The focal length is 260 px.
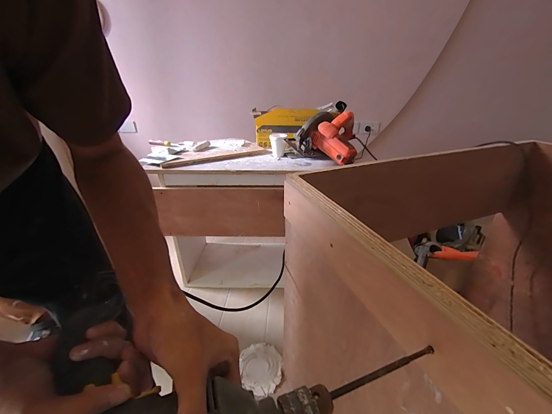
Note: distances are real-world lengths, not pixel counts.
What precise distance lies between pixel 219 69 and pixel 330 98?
770mm

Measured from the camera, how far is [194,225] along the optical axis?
3.521ft

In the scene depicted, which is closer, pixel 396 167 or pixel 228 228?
pixel 396 167

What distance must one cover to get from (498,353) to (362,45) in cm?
149.7

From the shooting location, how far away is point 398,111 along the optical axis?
1553mm

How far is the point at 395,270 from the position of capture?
303mm

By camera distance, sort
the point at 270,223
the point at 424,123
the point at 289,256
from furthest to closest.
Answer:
the point at 424,123 → the point at 270,223 → the point at 289,256

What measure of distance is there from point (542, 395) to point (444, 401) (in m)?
0.128

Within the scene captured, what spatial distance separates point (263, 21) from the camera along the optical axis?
1.502m

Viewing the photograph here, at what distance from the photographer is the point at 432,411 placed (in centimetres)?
30.6

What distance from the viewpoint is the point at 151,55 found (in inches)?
68.16

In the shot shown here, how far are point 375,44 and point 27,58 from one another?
148.7 cm

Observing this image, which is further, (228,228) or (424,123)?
(424,123)

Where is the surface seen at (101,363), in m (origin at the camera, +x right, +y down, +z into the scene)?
(-0.159, 0.143, 0.235)

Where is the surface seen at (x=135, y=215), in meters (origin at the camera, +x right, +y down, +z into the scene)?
(-0.164, 0.010, 0.299)

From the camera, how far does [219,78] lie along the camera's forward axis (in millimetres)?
1752

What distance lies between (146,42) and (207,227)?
57.01 inches

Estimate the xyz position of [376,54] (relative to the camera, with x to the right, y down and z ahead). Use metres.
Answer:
(0.523, -0.788, 1.330)

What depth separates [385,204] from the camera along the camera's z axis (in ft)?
2.252

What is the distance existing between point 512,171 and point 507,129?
671 millimetres

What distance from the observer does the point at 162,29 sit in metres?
1.692

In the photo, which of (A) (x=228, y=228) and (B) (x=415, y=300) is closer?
(B) (x=415, y=300)

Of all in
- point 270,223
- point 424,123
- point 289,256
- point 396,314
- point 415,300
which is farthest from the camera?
point 424,123
